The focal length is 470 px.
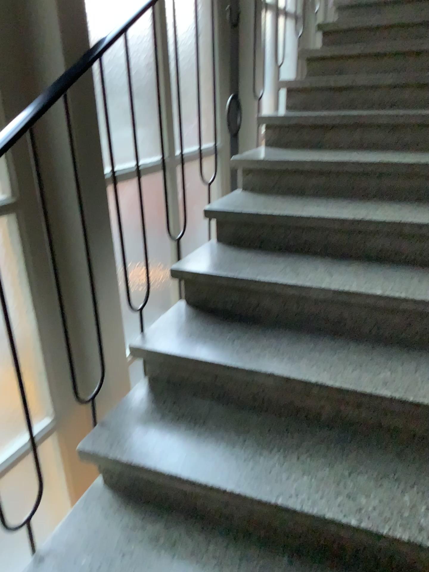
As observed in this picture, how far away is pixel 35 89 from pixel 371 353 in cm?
136

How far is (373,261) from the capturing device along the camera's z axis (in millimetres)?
1772

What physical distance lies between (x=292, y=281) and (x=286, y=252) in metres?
0.26

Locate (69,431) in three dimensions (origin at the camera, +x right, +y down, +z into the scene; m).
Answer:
(-0.62, 0.65, 2.03)

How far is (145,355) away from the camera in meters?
1.55

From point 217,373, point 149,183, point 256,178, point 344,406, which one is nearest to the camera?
point 344,406

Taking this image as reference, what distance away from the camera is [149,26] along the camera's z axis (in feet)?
7.34

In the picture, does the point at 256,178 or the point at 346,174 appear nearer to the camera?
the point at 346,174

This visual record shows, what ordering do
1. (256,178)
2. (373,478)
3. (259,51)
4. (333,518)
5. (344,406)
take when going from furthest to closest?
(259,51)
(256,178)
(344,406)
(373,478)
(333,518)

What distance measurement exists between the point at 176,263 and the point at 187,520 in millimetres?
924

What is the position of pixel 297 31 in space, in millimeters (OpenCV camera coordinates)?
(514, -1526, 2912)

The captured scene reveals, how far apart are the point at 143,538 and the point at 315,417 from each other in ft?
1.90

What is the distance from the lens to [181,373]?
153 cm

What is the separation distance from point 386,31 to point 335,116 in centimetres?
79

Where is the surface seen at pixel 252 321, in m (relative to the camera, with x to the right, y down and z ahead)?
(0.14, 0.15, 1.71)

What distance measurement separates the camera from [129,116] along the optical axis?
2213 millimetres

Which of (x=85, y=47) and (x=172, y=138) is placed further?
(x=172, y=138)

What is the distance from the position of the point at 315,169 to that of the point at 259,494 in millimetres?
1406

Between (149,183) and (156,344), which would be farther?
(149,183)

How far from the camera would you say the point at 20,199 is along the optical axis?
1.56 m

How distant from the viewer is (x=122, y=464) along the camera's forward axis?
1309 millimetres

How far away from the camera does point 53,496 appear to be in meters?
1.96

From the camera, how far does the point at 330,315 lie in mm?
1598
